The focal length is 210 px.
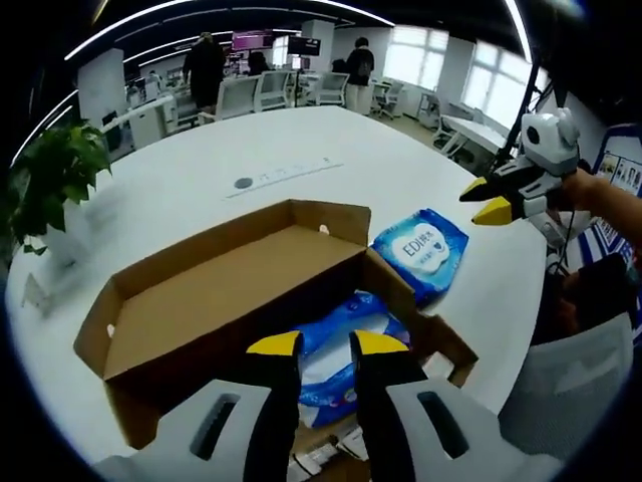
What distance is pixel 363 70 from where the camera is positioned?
97.22 inches

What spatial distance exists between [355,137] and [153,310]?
2.306 ft

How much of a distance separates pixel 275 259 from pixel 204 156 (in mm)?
471

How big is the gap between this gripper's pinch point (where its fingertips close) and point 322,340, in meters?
0.050

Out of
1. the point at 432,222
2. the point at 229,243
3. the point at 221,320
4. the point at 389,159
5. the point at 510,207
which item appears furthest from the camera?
the point at 389,159

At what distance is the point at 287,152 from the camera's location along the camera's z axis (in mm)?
520

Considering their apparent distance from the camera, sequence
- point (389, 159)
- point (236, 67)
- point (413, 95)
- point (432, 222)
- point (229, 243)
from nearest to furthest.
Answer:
point (229, 243)
point (432, 222)
point (389, 159)
point (236, 67)
point (413, 95)

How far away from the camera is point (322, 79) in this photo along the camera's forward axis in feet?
7.725

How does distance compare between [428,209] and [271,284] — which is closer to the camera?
[271,284]

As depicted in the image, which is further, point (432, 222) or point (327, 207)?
point (432, 222)

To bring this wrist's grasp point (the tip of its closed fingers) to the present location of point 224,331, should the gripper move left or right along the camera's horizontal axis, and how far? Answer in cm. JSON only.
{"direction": "left", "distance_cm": 7.7}

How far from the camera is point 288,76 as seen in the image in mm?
2083

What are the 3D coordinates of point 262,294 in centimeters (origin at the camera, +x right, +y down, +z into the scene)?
(-5.3, 4.5, 16.2)

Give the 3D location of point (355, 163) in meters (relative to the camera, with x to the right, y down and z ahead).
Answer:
(0.069, -0.190, 0.511)

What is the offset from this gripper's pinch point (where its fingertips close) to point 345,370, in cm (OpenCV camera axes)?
(1.6, 5.3, 2.0)

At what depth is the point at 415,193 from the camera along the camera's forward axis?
44.7cm

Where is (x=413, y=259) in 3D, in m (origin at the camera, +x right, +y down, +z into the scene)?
(0.116, 0.028, 0.271)

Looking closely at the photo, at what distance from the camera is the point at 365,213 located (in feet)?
0.676

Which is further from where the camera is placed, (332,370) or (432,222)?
(432,222)

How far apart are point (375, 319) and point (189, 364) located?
6.85 inches

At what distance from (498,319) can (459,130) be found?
6.717 ft

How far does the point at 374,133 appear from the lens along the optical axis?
712mm

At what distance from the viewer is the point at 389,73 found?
402.9cm

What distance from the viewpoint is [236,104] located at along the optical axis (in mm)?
1533

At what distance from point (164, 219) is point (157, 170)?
263 mm

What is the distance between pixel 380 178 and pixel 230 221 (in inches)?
13.73

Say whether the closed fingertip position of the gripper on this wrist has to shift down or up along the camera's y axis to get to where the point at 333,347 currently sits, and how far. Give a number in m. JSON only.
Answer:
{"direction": "down", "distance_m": 0.042}
